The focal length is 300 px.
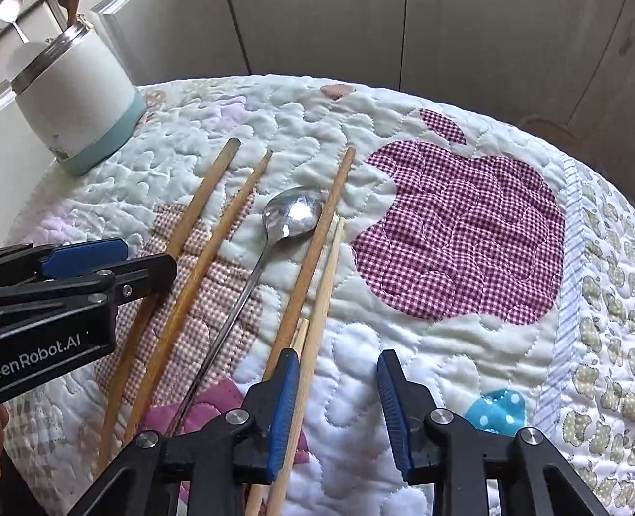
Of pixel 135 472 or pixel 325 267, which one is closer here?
pixel 135 472

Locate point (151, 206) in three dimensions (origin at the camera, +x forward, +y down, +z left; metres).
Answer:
(0.177, -0.035, 0.108)

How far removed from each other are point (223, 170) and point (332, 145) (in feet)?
0.23

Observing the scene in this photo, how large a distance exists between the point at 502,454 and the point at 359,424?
0.222 ft

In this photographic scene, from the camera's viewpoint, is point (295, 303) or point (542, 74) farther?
point (542, 74)

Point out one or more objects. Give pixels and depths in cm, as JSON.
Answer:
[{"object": "pale chopstick", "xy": [317, 326], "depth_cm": 13.2}, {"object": "spoon", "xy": [292, 216], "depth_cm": 16.0}]

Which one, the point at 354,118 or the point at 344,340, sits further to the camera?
the point at 354,118

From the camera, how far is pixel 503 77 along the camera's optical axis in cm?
53.1

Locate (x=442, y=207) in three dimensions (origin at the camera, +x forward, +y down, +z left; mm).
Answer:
(153, -28, -66)

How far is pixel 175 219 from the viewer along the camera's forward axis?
0.558 feet

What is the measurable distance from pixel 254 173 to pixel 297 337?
0.334ft

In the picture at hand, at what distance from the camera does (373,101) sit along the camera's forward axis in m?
0.19

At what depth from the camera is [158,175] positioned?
0.19m

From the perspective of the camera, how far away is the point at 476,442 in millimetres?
59

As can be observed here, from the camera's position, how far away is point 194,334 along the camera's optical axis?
13.9 centimetres

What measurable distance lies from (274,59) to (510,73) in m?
0.64

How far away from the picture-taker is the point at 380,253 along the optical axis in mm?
146

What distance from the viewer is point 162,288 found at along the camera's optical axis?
0.469 ft
